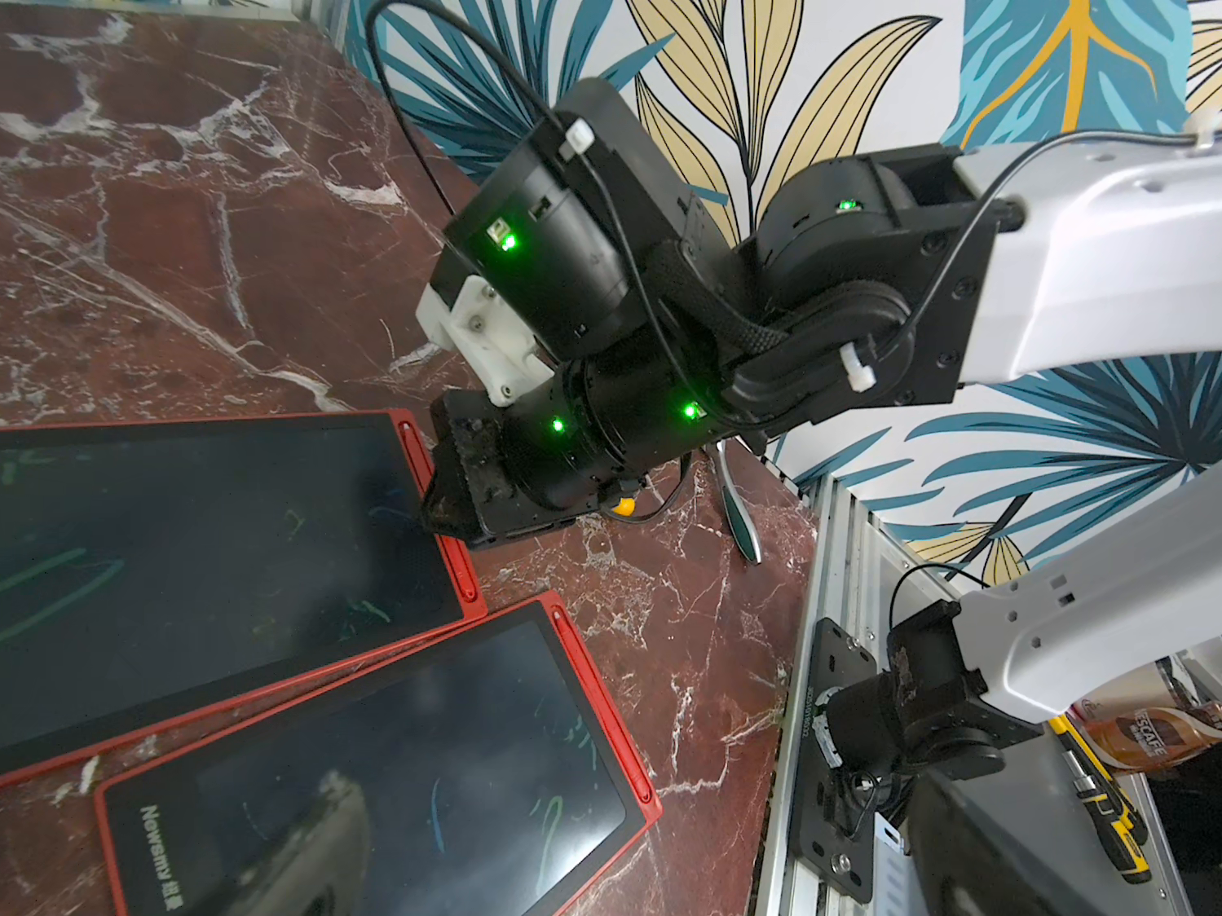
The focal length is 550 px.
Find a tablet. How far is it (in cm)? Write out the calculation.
Location: (103, 579)
Opposite edges: (76, 427), (178, 722)
Apparent size = √((178 − 76)² + (722 − 427)²) = 312 px
Actual size ≈ 14.2 cm
Depth = focal length × actual size ÷ apparent size = 550 × 14.2 ÷ 312 = 25.0 cm
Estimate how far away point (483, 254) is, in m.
0.178
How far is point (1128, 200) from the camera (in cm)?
15.7
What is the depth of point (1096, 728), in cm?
66.0
